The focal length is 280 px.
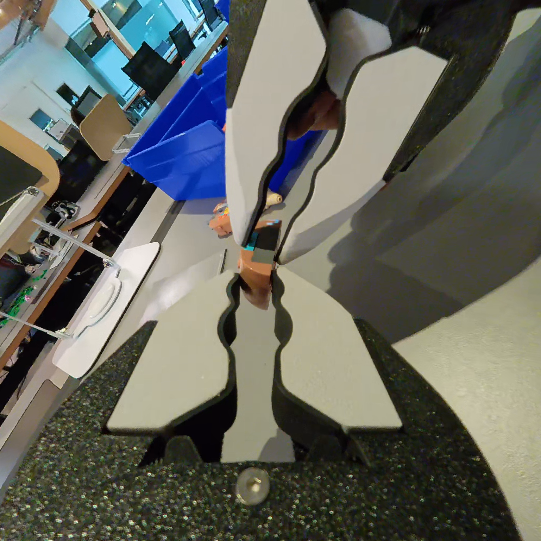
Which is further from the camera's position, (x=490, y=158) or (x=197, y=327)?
(x=490, y=158)

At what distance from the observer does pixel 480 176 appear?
0.634 feet

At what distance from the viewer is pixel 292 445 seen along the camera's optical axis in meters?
0.157

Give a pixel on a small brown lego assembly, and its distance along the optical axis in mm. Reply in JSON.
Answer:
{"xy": [256, 273], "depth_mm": 121}

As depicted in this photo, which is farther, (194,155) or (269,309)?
(194,155)

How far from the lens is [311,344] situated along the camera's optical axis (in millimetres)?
84

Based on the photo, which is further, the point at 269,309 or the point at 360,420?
the point at 269,309

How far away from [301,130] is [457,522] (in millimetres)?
160

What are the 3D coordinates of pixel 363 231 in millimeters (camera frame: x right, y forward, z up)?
(69, 223, 28)

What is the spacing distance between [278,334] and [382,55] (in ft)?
0.350

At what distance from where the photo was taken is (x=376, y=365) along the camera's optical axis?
0.255ft

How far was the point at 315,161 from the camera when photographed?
0.318m

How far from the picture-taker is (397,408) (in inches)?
2.61

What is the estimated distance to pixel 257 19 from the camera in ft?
0.359

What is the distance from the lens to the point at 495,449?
0.114 meters

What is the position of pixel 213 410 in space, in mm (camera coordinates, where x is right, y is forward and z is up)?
(-14, 66, -35)

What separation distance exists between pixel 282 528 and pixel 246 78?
135 mm

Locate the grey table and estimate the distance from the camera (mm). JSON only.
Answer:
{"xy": [484, 394], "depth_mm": 127}

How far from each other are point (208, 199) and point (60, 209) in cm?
186.9
